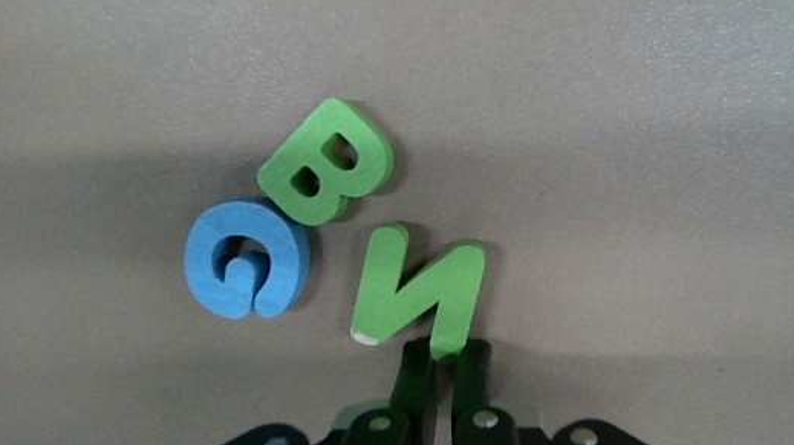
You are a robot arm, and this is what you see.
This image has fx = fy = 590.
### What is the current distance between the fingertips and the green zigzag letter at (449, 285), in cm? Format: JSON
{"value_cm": 3.1}

